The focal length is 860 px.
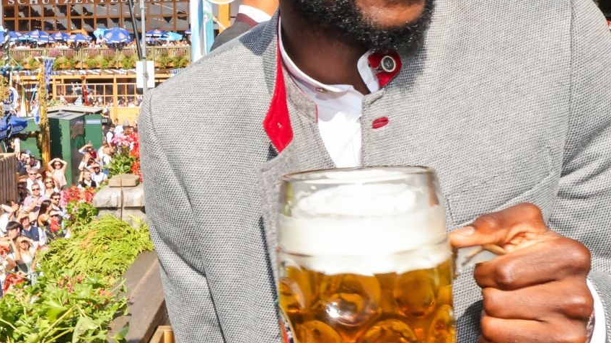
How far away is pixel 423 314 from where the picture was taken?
2.41 feet

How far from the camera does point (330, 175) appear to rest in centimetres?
74

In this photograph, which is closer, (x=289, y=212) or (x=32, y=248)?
(x=289, y=212)

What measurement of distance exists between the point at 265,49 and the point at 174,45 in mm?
35584

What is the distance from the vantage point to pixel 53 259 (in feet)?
18.1

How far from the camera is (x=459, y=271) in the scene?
0.80 m

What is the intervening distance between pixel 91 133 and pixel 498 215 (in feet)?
67.1

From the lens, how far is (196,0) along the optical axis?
405 cm

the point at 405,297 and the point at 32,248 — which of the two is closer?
the point at 405,297

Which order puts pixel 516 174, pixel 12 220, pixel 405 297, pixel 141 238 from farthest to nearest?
pixel 12 220 → pixel 141 238 → pixel 516 174 → pixel 405 297

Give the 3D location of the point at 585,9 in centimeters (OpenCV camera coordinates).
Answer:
(35, -20, 105)

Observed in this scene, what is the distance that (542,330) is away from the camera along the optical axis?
780 millimetres

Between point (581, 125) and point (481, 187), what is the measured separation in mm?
149

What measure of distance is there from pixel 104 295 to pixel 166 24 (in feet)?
130

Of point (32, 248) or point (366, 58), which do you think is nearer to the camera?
point (366, 58)

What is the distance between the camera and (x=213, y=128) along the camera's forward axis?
117 centimetres

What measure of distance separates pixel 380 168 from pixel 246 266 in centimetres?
40

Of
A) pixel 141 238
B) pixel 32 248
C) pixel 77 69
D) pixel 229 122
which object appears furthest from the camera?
pixel 77 69

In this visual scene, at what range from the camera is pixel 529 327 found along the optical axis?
0.78m

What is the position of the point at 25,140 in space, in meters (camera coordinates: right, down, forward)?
(-7.38, -0.84, 22.94)

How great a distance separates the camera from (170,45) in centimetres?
3590

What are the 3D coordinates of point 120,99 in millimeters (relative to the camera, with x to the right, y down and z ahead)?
(-7323, -2915, 34222)

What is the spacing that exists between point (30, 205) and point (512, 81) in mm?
12015
